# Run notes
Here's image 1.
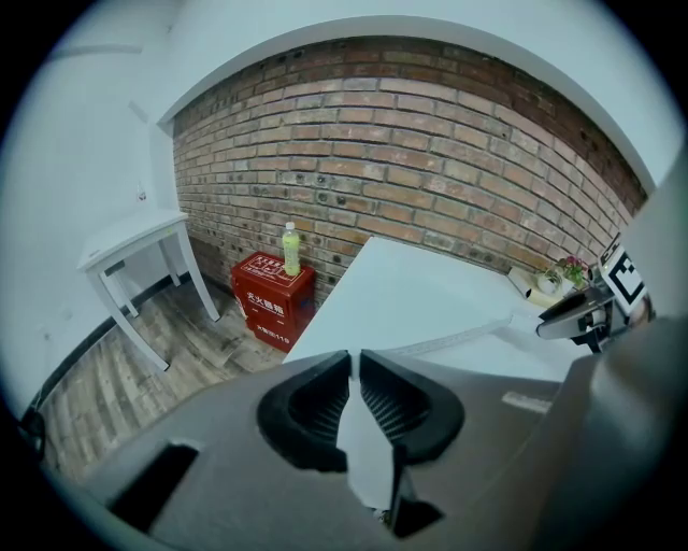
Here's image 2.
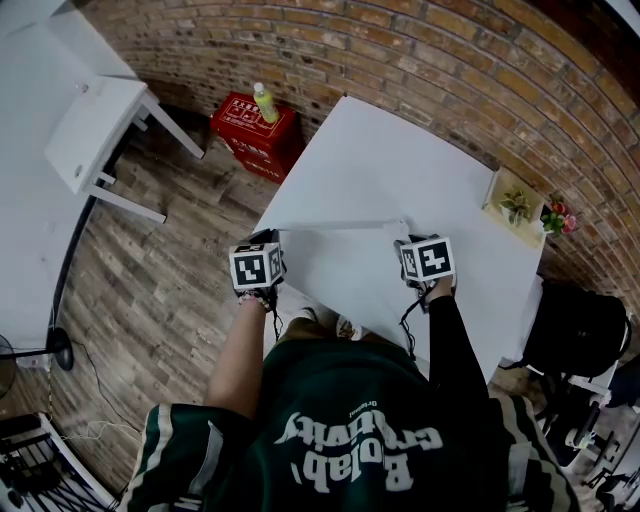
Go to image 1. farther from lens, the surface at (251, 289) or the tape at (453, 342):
The surface at (251, 289)
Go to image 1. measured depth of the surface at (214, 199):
75.4 centimetres
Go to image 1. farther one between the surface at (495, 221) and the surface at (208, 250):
The surface at (208, 250)
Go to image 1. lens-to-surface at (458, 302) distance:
31.0 centimetres
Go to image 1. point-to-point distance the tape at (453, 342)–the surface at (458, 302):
12.3 centimetres
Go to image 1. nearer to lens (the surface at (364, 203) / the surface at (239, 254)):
The surface at (364, 203)
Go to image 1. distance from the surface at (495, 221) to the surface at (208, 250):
166.3 centimetres
